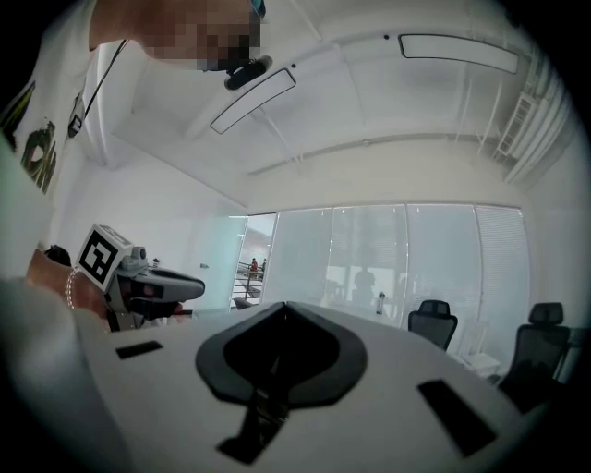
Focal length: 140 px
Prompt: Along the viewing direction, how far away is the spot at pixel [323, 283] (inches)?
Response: It's about 77.2 inches away.

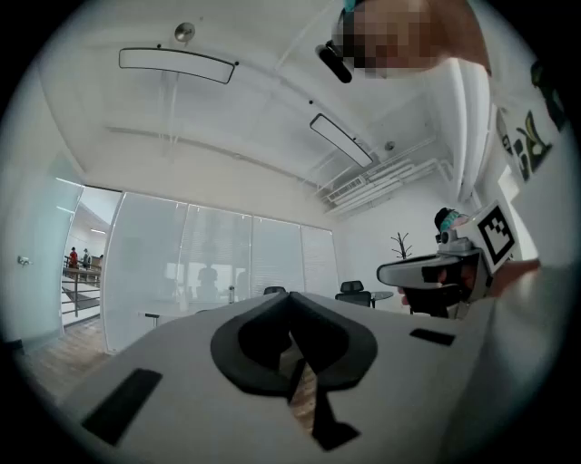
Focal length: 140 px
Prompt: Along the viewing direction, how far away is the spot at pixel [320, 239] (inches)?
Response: It's about 128.1 inches away.

